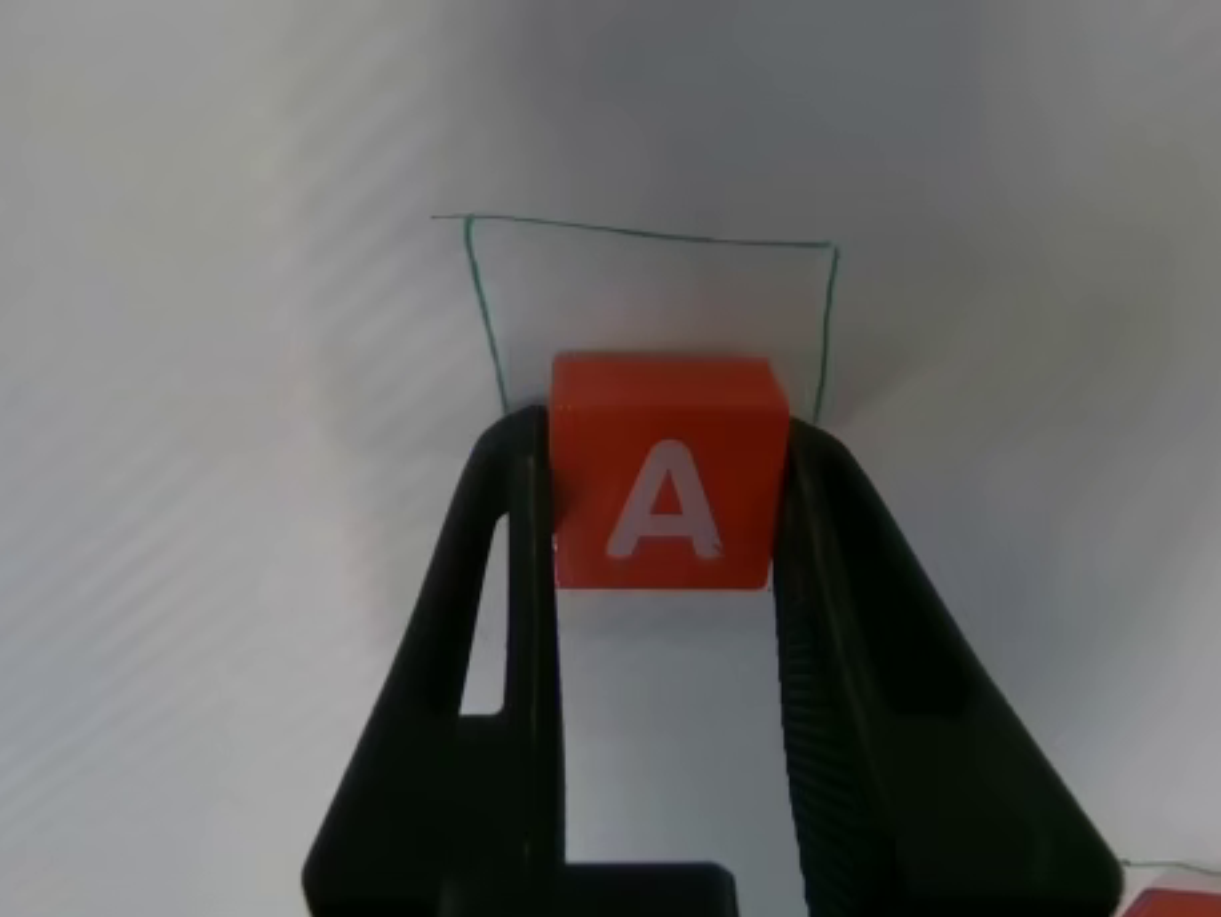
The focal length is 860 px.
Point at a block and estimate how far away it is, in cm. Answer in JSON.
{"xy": [665, 422], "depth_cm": 10.5}
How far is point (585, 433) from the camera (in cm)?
10.5
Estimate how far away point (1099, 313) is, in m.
0.118
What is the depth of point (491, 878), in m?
0.065
